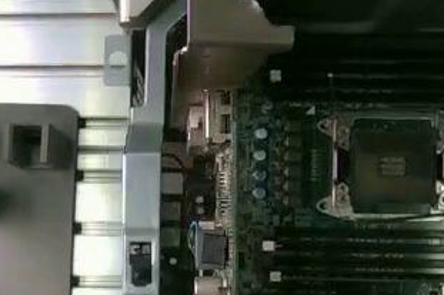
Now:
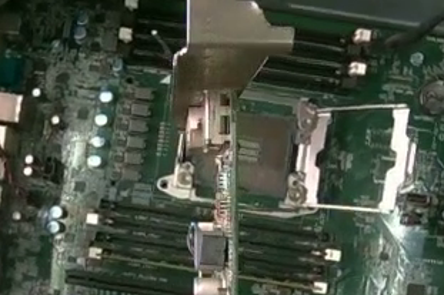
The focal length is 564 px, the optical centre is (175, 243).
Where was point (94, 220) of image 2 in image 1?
[271, 246]
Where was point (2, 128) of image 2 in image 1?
[180, 175]
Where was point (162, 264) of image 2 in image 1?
[330, 278]
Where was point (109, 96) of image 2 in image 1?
[264, 132]
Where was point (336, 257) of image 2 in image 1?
out of view
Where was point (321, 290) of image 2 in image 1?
out of view
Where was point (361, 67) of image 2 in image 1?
out of view
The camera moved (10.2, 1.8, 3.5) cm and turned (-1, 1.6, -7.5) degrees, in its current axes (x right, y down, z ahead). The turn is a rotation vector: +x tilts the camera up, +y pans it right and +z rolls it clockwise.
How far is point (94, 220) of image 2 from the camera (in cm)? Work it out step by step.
Match in image 1: (271, 246)
Lens distortion: small
With the camera's turn undone = (271, 246) rotated by (1, -1.6, 7.5) degrees = (254, 248)
Parallax in x = 254 - 94 = 160 px
Pixels from centre = 254 - 175 = 79 px
Depth = (focal length * move right - pixels from centre * move ahead) / parallax = (564 * 10.2 - 79 * 3.5) / 160 = (5752.8 - 276.5) / 160 = 5476.3 / 160 = 34.2 cm
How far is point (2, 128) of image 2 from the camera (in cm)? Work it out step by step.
Match in image 1: (180, 175)
Lens distortion: small
With the camera's turn undone = (180, 175) rotated by (1, -1.6, 7.5) degrees = (174, 165)
Parallax in x = 174 - 2 = 172 px
Pixels from centre = 174 - 175 = -1 px
Depth = (focal length * move right - pixels from centre * move ahead) / parallax = (564 * 10.2 - (-1) * 3.5) / 172 = (5752.8 - (-3.5)) / 172 = 5756.3 / 172 = 33.5 cm
